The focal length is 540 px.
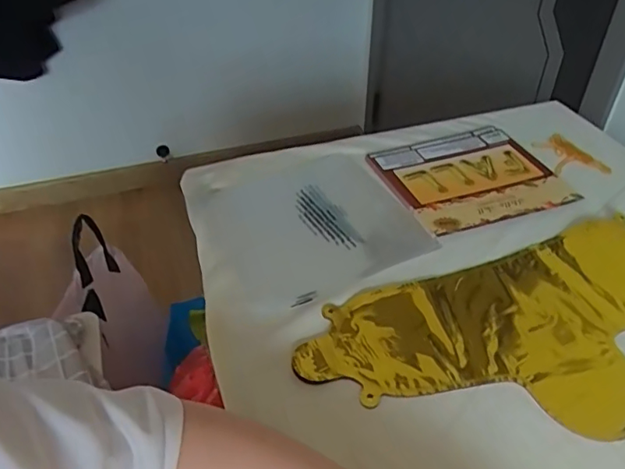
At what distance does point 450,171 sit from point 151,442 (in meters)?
0.488

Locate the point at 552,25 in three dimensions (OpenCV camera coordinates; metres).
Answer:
(0.493, -0.429, 1.106)

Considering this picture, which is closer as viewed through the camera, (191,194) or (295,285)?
(295,285)

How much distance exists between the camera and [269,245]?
0.573 metres

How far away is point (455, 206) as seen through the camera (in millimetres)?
616

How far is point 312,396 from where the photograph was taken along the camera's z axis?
431 millimetres

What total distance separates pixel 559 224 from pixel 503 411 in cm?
25.8

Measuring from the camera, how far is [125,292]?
128.9 centimetres

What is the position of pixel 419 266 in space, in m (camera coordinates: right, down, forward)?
(0.108, 0.033, 0.545)

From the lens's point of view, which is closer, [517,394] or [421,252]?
[517,394]

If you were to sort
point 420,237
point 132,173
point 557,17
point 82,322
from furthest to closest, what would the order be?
point 132,173 → point 557,17 → point 82,322 → point 420,237

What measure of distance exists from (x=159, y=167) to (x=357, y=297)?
1581mm

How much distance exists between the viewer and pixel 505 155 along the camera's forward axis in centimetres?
69.5

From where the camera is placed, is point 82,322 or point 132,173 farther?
point 132,173

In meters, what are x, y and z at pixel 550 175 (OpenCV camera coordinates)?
(0.292, -0.072, 0.662)

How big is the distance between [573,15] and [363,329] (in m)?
0.874

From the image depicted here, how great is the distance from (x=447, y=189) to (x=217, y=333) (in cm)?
32.2

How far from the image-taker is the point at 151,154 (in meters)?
1.956

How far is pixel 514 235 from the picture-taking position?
1.910 feet

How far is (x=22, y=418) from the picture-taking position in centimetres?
26.9

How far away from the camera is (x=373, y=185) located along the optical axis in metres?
0.638

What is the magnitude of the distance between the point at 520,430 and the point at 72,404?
315 millimetres

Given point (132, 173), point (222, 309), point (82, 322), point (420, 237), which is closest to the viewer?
point (222, 309)
